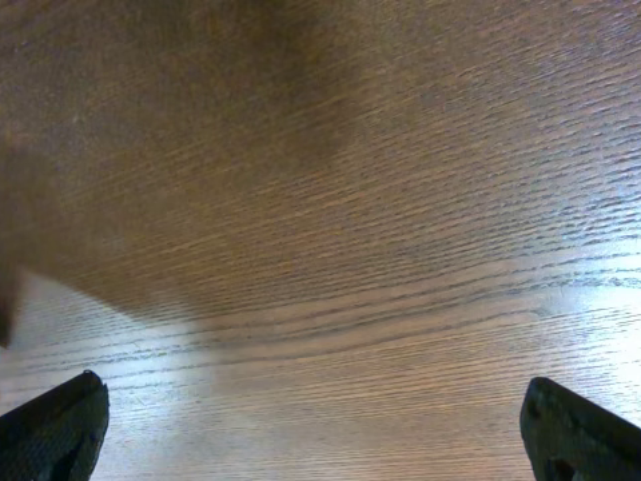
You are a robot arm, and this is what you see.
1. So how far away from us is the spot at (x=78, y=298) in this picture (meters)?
0.223
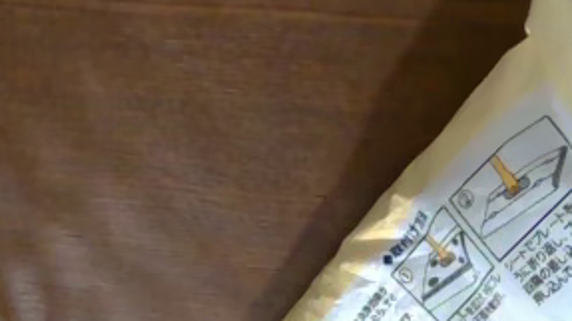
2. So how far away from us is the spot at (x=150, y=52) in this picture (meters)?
0.194
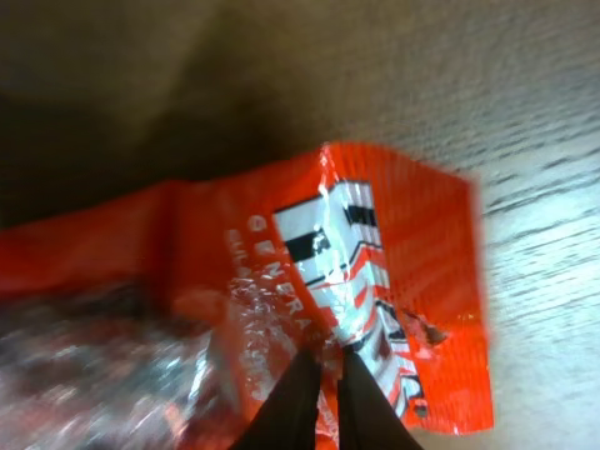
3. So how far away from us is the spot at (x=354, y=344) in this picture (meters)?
0.093
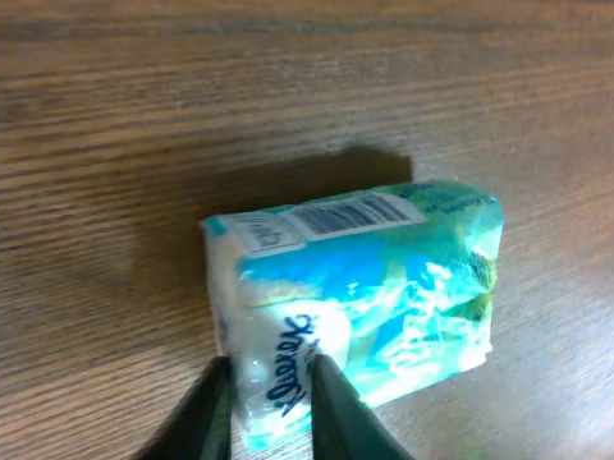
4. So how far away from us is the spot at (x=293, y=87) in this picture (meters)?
0.100
